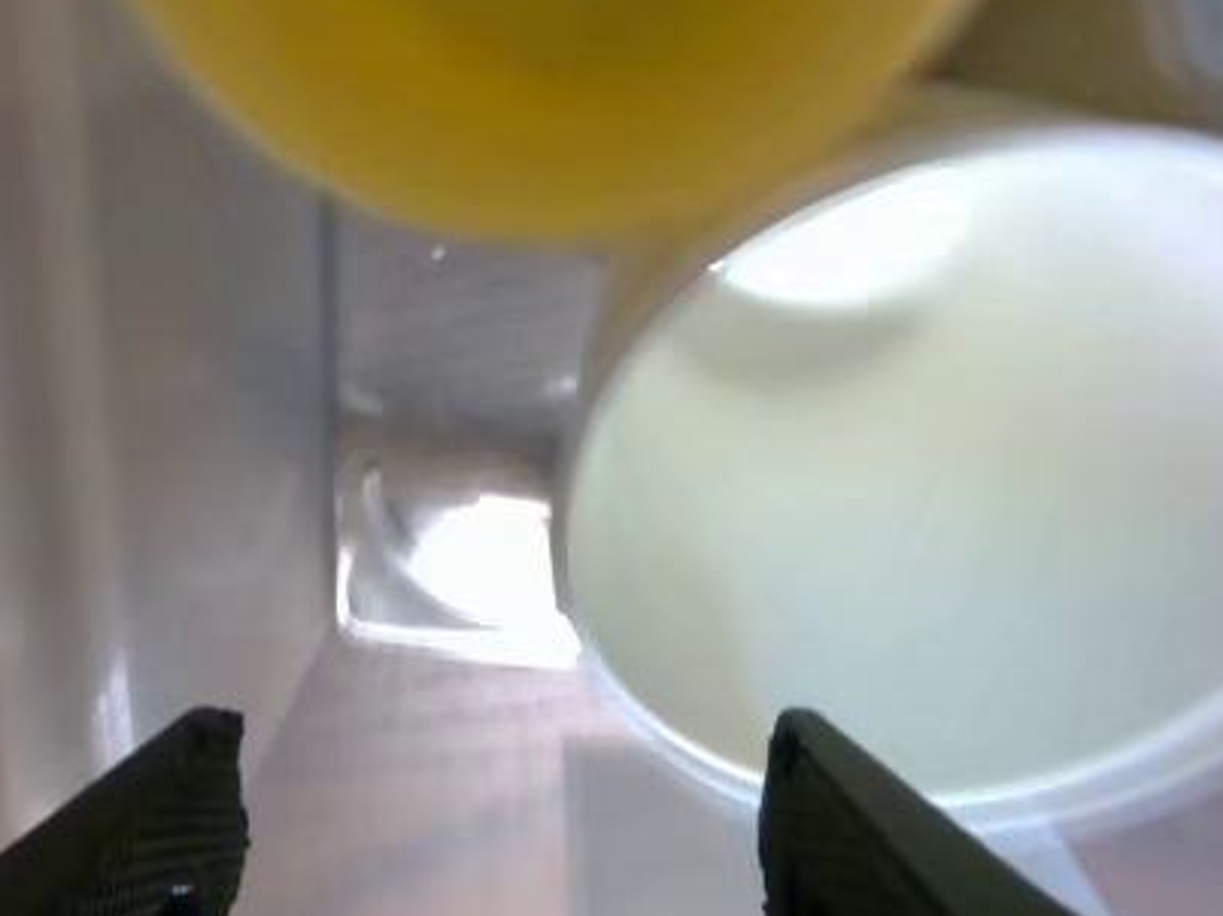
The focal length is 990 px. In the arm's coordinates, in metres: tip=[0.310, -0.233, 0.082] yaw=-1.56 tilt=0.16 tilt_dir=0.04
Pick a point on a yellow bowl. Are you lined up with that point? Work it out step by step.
Yellow bowl: pixel (550, 50)
Where the gripper would land: (484, 452)
Error right in the picture ~ 0.010 m
Error up in the picture ~ 0.070 m
Picture right, in the arm's axes = (cos(yaw), sin(yaw)) = (cos(-1.56), sin(-1.56)) = (0.011, -1.000)
Picture up, in the arm's axes = (-sin(yaw), cos(yaw)) = (1.000, 0.011)
Move = error right * picture right + error up * picture up = 0.010 * (0.011, -1.000) + 0.070 * (1.000, 0.011) = (0.070, -0.009) m
New position = tip + move = (0.310, -0.233) + (0.070, -0.009) = (0.380, -0.242) m
Distance to move = sqrt(0.070**2 + (-0.009)**2) = 0.071 m
Lined up (within 0.02 m)? 0.071 >= 0.02, so no
